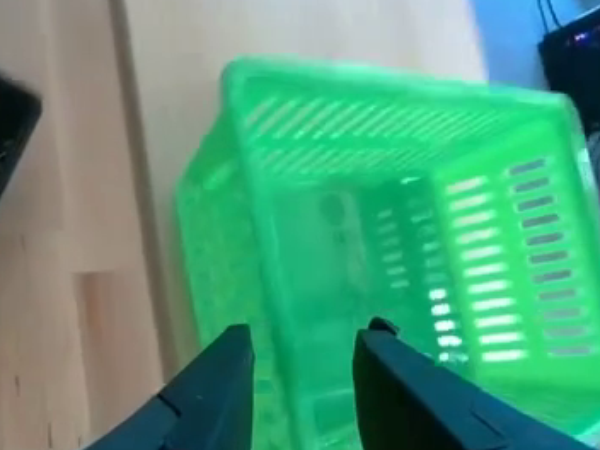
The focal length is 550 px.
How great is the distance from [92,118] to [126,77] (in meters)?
0.154

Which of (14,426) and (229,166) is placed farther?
(14,426)

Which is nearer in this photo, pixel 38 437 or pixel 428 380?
pixel 428 380

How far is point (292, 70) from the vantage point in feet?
0.417

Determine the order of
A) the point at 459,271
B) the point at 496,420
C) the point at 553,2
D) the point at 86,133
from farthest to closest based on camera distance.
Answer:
the point at 553,2
the point at 86,133
the point at 459,271
the point at 496,420

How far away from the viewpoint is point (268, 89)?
12.9cm

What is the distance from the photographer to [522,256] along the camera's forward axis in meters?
0.225

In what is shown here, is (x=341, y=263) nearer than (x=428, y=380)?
No

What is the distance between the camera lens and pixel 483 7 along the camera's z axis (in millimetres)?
2365

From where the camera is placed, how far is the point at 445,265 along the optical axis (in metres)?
0.238

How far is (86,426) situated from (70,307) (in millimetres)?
62

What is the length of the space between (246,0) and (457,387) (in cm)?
16.7

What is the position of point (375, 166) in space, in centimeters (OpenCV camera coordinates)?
(2.8, -2.2, 21.1)

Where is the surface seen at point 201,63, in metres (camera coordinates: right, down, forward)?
(-0.033, -0.053, 0.185)

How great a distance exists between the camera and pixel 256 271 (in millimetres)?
118

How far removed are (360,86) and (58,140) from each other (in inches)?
8.35

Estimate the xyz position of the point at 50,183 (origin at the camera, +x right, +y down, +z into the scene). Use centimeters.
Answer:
(-13.4, -2.3, 28.8)

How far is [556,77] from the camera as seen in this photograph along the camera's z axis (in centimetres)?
257.3

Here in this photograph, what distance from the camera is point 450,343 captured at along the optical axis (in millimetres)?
234

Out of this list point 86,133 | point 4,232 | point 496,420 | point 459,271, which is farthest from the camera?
point 86,133

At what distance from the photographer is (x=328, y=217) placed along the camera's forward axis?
20.7 cm

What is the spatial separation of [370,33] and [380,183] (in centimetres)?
6.8
